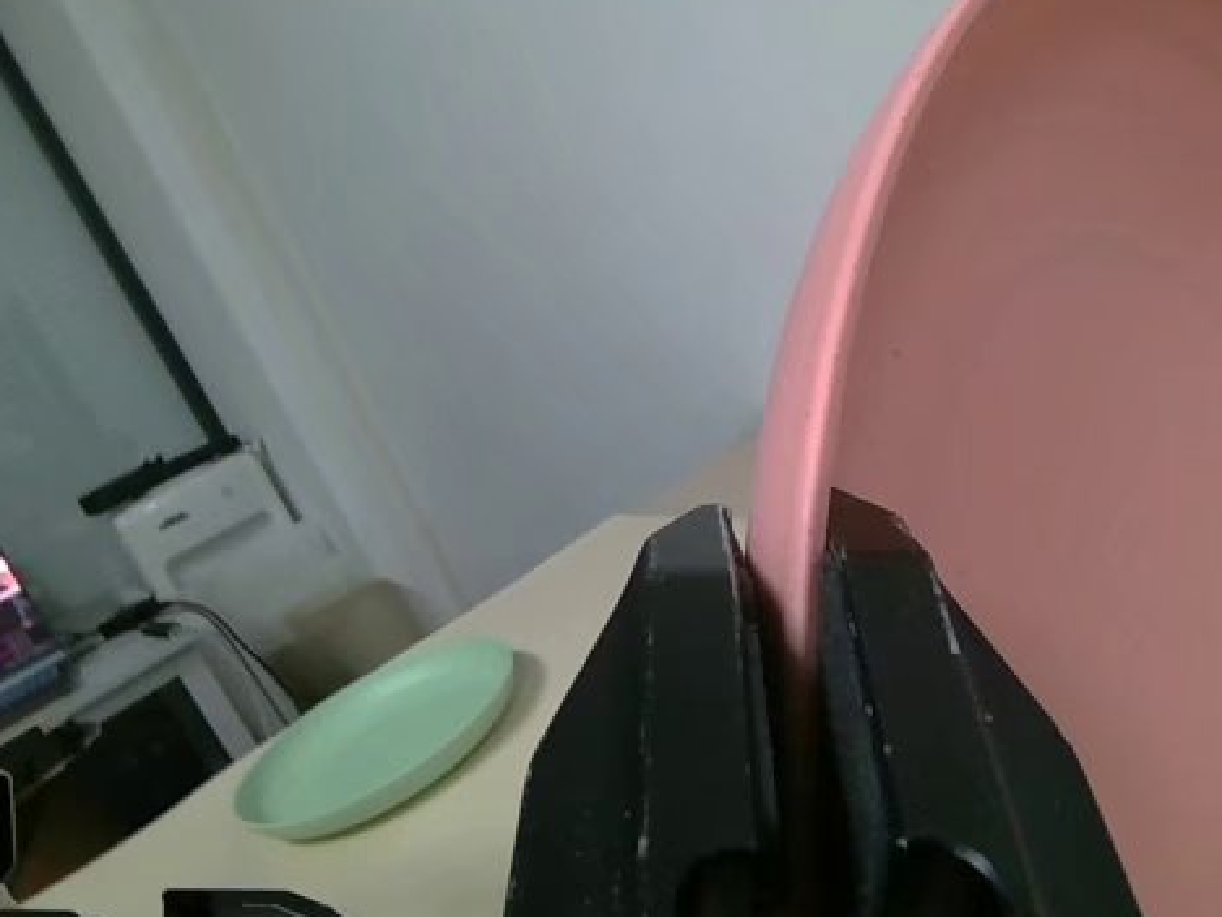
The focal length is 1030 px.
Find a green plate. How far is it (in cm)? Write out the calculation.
Pixel: (405, 725)
Edges: (246, 822), (512, 662)
Span in pixels = sqrt((512 - 246)^2 + (822 - 662)^2) = 310 px
True span: about 19.1 cm
Distance = focal length * true span / span in pixels = 1030 * 19.1 / 310 = 63.5 cm
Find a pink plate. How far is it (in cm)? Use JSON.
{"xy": [1145, 316], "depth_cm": 15.6}
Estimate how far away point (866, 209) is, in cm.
8.4
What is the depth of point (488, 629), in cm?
79.0
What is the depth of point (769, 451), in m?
0.08
